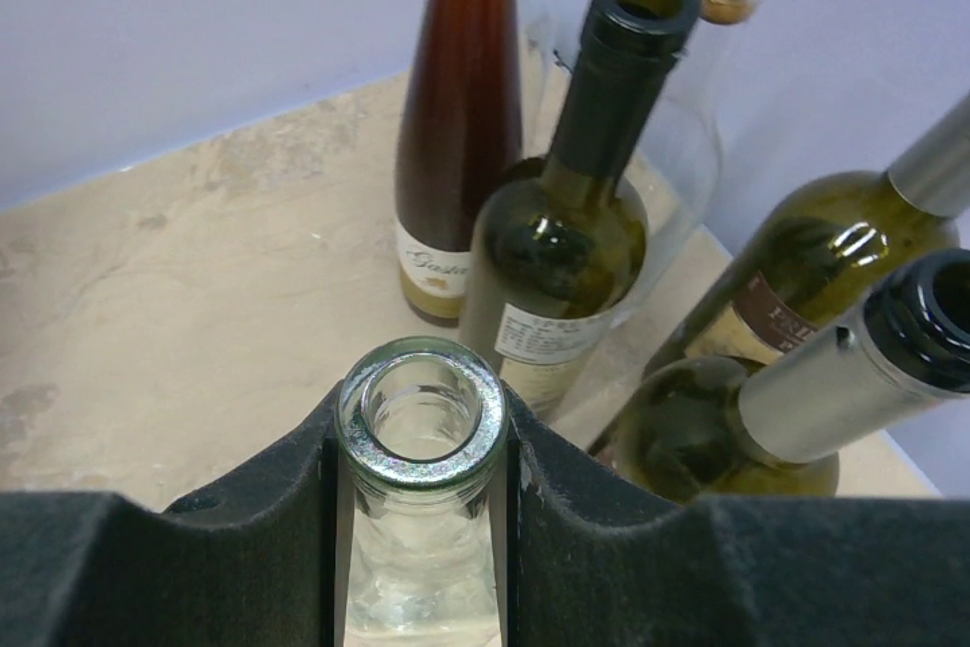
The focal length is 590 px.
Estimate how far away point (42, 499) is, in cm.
3.4
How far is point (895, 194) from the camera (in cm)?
21.4
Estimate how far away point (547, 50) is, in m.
0.588
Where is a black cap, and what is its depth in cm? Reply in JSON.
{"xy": [928, 303], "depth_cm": 11.3}
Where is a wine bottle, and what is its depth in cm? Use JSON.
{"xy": [559, 229], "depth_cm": 22.1}
